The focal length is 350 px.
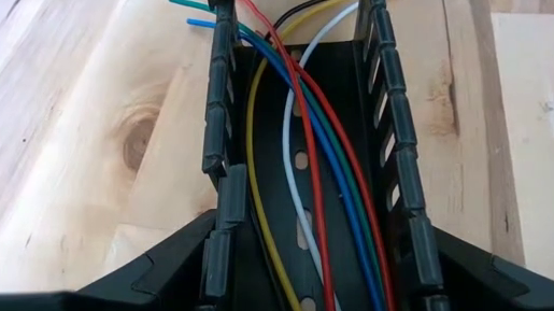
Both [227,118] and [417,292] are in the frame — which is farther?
[227,118]

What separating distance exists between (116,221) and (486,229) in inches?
4.78

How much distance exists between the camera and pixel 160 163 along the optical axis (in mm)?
129

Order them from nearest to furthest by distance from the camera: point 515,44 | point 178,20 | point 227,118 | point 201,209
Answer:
point 227,118 < point 201,209 < point 515,44 < point 178,20

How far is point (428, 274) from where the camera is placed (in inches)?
2.65

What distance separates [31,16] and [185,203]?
140 mm

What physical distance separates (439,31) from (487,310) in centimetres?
12.0

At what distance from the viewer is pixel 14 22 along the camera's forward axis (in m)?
0.178

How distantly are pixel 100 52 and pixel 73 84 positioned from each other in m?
0.020

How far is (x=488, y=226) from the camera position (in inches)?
4.19

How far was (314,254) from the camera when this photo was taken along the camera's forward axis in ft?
0.321

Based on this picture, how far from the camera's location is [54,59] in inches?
6.37

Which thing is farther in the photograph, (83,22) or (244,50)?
(83,22)

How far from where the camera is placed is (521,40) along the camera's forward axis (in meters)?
0.140

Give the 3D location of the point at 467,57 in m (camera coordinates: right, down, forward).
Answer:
(0.076, -0.039, 0.138)

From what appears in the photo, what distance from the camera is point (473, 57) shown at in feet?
0.453

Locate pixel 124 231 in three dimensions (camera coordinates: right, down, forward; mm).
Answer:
(-52, 26, 118)

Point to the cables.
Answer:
[317, 187]
